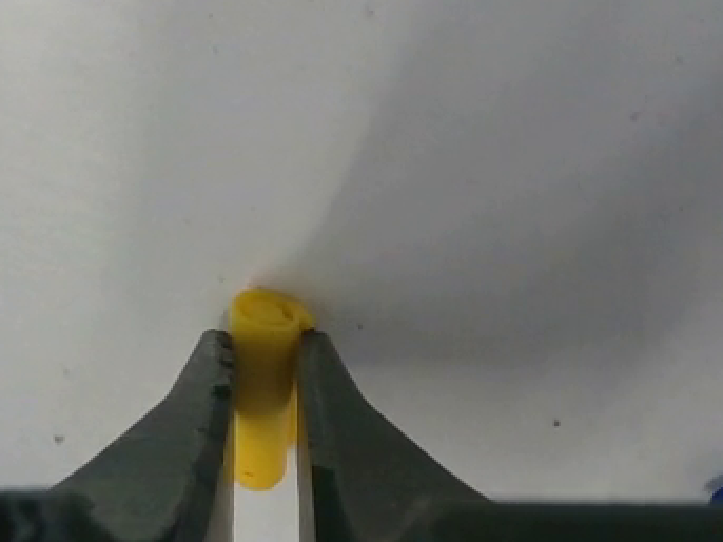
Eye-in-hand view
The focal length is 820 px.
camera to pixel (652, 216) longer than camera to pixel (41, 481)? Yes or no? no
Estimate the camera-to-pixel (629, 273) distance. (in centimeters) about 13.9 centimeters
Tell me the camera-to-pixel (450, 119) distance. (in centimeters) about 12.5 centimeters
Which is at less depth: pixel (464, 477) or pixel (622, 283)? pixel (622, 283)
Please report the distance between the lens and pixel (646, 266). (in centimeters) about 13.8 centimeters
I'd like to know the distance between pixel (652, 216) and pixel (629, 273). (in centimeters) about 1.1 centimeters
